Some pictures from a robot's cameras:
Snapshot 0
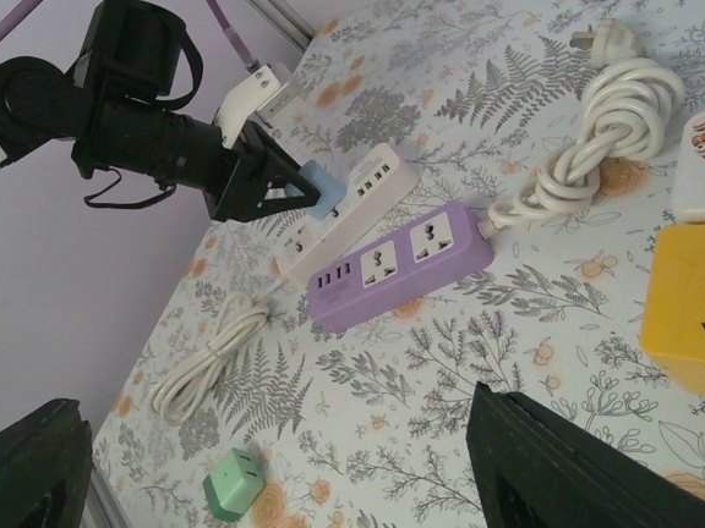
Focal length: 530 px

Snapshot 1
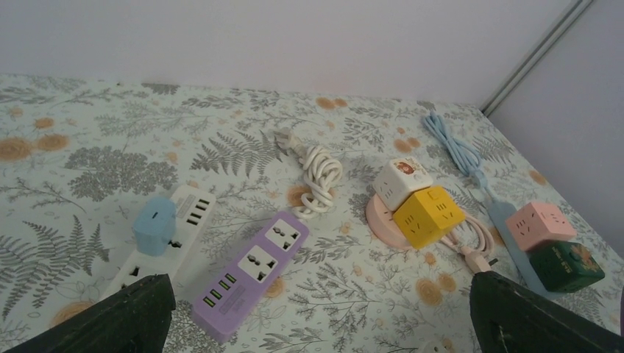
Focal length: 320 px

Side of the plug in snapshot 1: left.
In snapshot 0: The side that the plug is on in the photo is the right.
